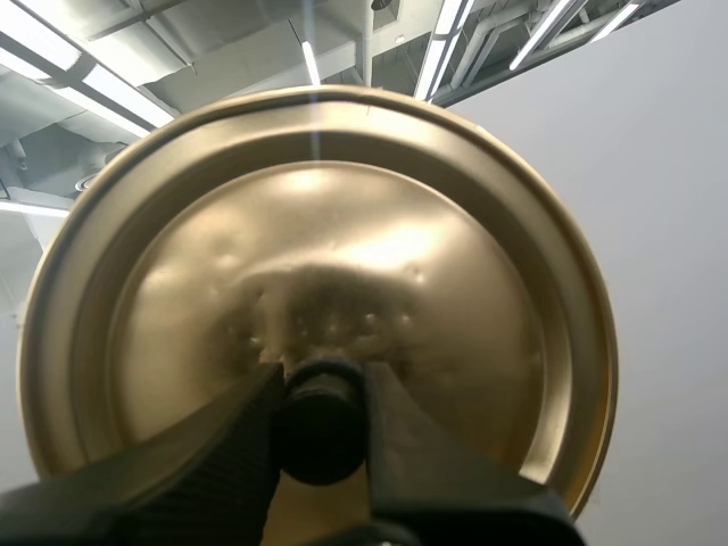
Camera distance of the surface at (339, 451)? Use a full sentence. Along the camera's viewing axis, the surface at (339, 451) is 115 millimeters out.
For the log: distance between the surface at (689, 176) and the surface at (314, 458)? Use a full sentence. Measured point to point, the surface at (689, 176) and the surface at (314, 458) are 631 millimeters apart.
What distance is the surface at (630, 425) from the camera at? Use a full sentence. From the viewpoint of this photo, the surface at (630, 425) is 537 millimeters away.
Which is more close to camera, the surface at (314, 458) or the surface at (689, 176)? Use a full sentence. Checking the surface at (314, 458) against the surface at (689, 176), the one with less depth is the surface at (314, 458).
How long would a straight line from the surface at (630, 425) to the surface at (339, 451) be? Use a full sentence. distance from the surface at (630, 425) to the surface at (339, 451) is roughly 554 millimeters
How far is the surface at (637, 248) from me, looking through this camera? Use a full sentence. The range from the camera to the surface at (637, 248) is 560 millimeters.
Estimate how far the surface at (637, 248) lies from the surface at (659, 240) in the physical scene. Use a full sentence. The vector from the surface at (659, 240) to the surface at (637, 248) has a length of 27 millimeters.
